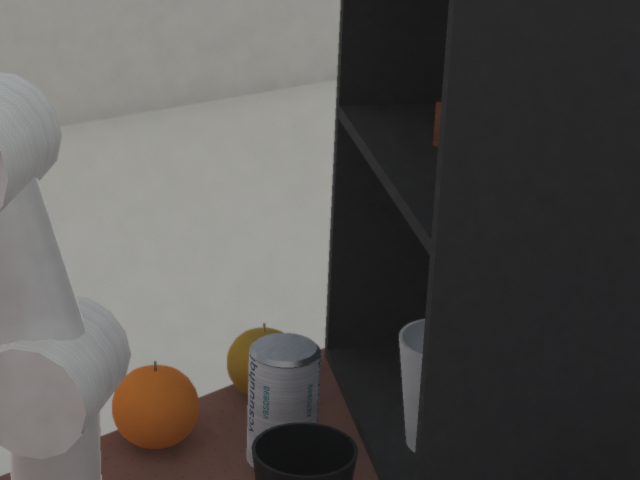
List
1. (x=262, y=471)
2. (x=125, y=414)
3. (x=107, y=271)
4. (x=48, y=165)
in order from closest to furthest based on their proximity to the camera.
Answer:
(x=48, y=165)
(x=262, y=471)
(x=125, y=414)
(x=107, y=271)

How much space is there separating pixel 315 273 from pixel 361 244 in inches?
93.37

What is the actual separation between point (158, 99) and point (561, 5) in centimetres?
416.4

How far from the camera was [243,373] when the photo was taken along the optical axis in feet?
4.767

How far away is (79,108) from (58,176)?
53.6 centimetres

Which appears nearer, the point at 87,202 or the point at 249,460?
the point at 249,460

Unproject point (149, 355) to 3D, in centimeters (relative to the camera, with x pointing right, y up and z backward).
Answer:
(-40.2, -27.2, -341.3)

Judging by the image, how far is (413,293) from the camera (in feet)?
5.107

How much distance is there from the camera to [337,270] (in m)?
1.528

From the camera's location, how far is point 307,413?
1.324 meters

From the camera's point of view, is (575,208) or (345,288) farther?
(345,288)

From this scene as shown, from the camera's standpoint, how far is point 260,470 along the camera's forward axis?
1.169 meters

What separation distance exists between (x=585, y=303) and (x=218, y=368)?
2.253 m

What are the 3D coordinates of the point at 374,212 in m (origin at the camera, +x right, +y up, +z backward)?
(0.057, 0.029, -1.511)

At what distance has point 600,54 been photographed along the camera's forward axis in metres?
1.090

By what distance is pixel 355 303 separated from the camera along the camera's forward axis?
1548mm

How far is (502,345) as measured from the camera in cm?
117.2

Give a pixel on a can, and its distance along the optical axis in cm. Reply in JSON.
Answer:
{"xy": [281, 383], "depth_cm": 130.3}
